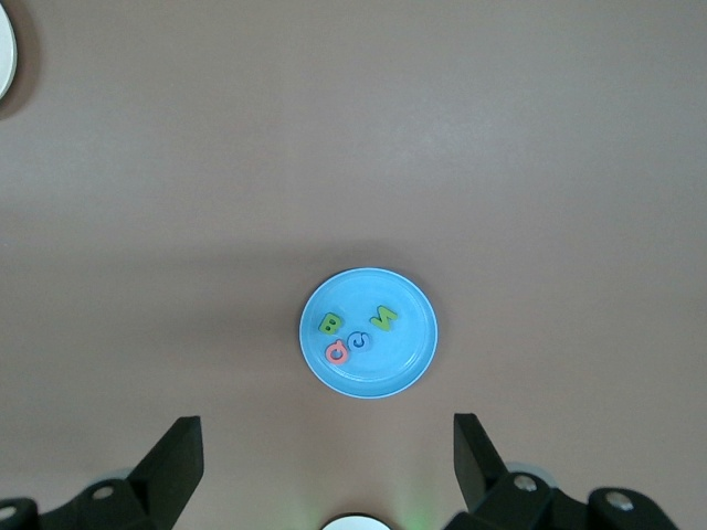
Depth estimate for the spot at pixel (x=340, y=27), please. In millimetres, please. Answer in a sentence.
Measured from the camera, the spot at pixel (x=340, y=27) is 561 mm away.

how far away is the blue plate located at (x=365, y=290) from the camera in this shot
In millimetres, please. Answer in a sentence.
The z-distance from the camera to the blue plate located at (x=365, y=290) is 621 mm.

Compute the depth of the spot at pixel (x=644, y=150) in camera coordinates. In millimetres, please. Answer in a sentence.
The range from the camera to the spot at pixel (x=644, y=150) is 578 mm.

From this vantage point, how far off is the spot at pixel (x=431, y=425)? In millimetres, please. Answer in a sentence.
Looking through the camera, the spot at pixel (x=431, y=425) is about 665 mm away.

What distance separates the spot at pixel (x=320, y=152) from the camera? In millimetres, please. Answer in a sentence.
The camera depth at the spot at pixel (x=320, y=152) is 592 mm.

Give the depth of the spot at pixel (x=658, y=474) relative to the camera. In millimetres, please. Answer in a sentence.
The spot at pixel (x=658, y=474) is at a depth of 668 mm.

